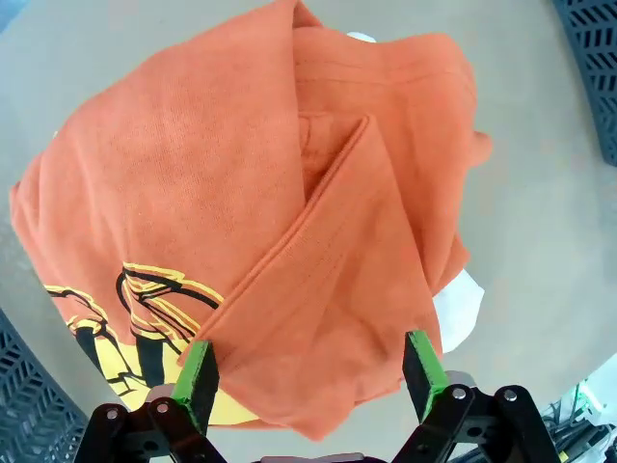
Roughly how far is point (589, 288) from the orange shirt at (241, 193) in the actual scene?
A: 150.8cm
B: 71.6cm
C: 317.4cm
D: 34.0cm
Answer:
D
Measure how far point (339, 179) and point (293, 223) are from each other.
A: 2.2cm
B: 4.2cm
C: 0.6cm
D: 1.1cm
Answer:
A
Find out if the orange shirt at (241, 193) is farther than 20cm from the camera
A: No
B: Yes
Answer:
A
depth from camera for point (67, 389)
A: 57.5cm
B: 26.7cm
C: 123.8cm
D: 266.9cm
Answer:
B
How far does point (213, 289) lie from the point of view of this shot?
A: 12.9cm
B: 7.2cm
Answer:
A
Kindly provide the distance between point (213, 289) and point (93, 55).
A: 18.1cm
B: 37.7cm
Answer:
A
depth of point (589, 288) relative to point (257, 176), how much more
A: 6.8cm
B: 14.3cm
Answer:
B
